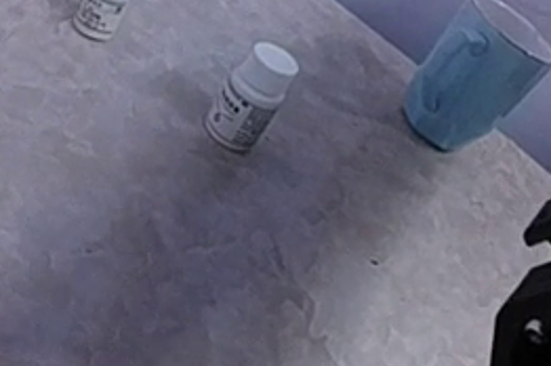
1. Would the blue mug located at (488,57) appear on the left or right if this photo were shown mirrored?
left
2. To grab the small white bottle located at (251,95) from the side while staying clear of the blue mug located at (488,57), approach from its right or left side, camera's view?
left
